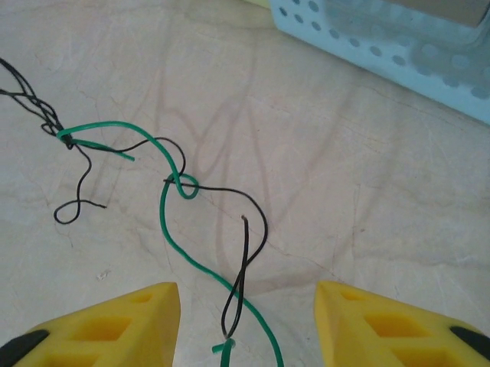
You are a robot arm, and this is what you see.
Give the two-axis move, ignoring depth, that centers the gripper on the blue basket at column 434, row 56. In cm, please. right 9.4 centimetres, up 6.4 centimetres
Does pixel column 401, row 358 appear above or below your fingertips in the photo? below
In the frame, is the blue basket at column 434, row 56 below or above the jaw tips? above
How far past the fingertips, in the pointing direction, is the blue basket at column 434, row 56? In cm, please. 9.4 centimetres
